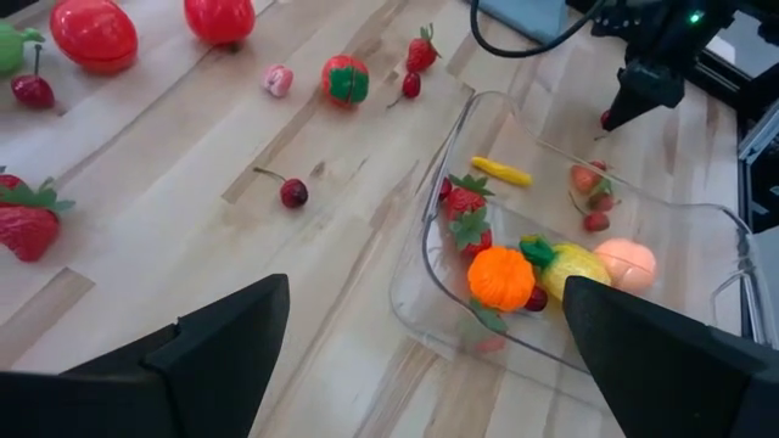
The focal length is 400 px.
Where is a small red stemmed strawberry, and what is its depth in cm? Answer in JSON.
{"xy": [31, 208], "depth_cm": 24.4}
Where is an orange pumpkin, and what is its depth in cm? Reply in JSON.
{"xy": [502, 280], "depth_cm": 30.1}
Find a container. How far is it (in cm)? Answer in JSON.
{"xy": [696, 236], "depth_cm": 45.0}
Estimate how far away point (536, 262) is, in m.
0.343
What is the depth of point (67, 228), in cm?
26.7
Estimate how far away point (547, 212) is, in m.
0.398
